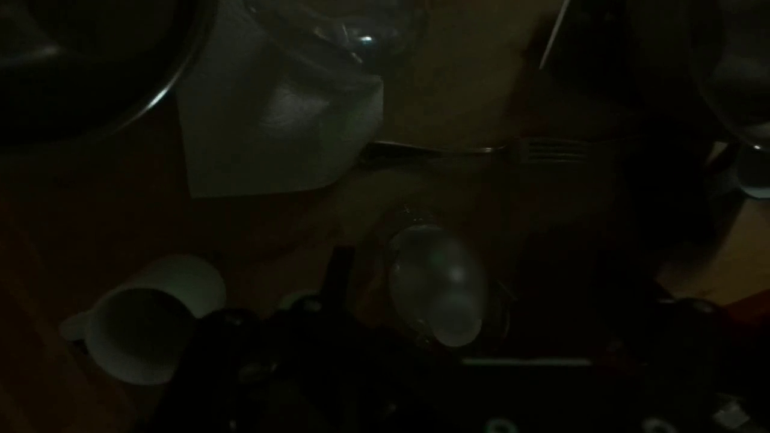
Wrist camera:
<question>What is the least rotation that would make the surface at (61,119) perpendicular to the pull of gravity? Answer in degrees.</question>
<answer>69°</answer>
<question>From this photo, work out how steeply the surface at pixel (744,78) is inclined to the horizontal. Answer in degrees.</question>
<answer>27°</answer>
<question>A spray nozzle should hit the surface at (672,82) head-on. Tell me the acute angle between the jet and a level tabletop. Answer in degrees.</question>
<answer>7°</answer>
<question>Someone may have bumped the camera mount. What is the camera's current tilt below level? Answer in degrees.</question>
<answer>75°</answer>
